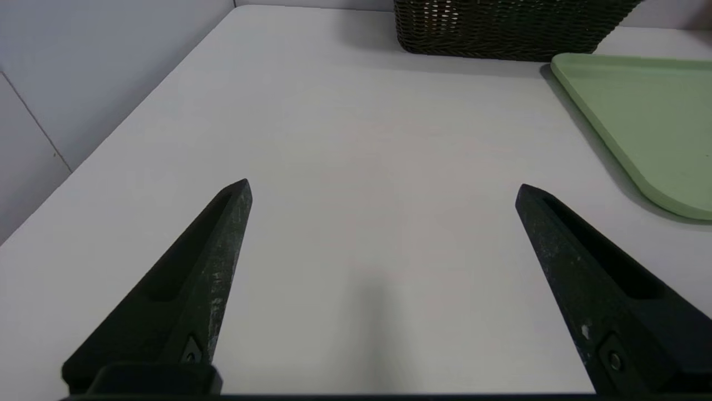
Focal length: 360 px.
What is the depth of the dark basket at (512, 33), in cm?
40.2
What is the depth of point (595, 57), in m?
0.422
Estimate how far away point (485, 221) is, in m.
0.243
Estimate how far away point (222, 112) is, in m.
0.332
